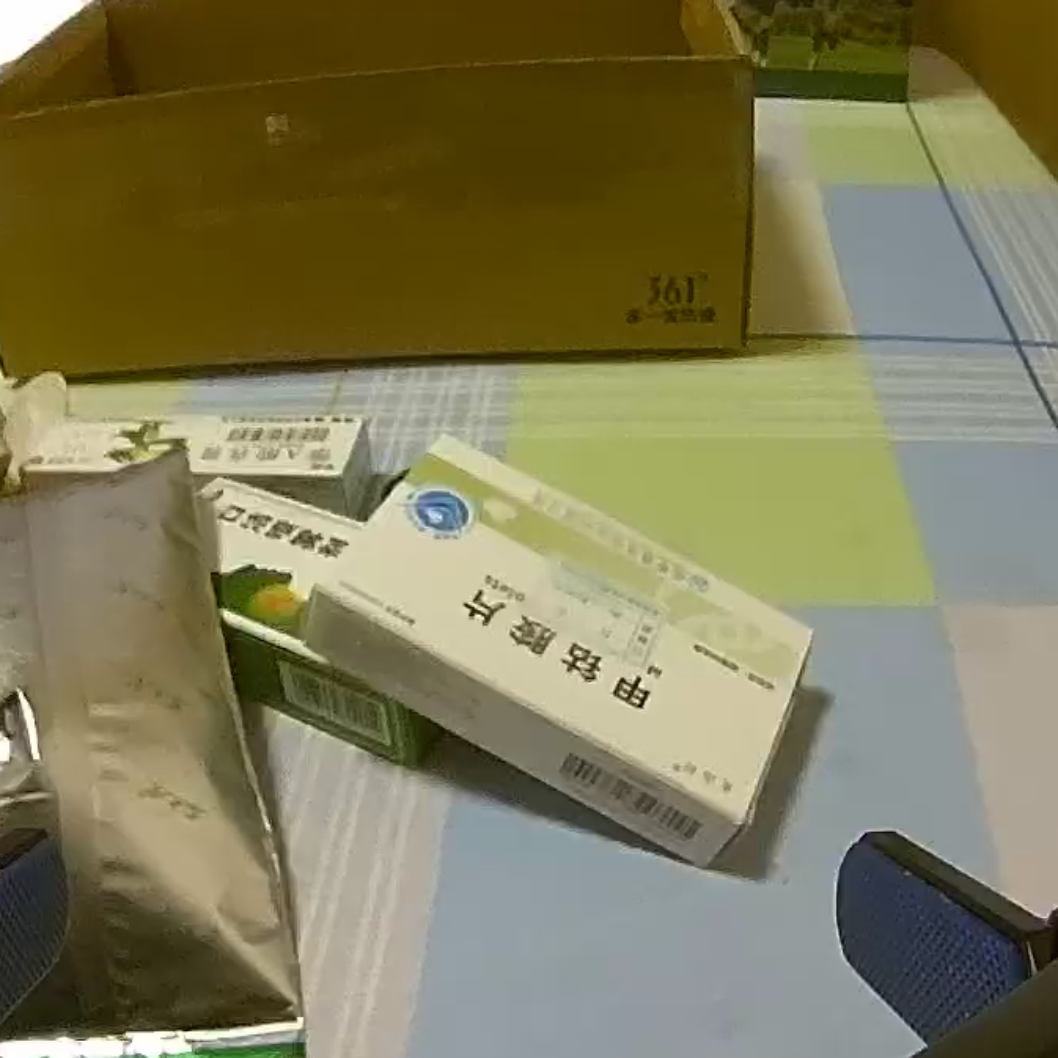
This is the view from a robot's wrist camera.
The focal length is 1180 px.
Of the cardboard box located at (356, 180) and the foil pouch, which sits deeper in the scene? the cardboard box
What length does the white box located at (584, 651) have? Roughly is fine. 5 inches
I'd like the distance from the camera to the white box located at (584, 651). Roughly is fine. 11 inches
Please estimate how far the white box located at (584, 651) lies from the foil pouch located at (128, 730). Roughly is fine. 4 inches
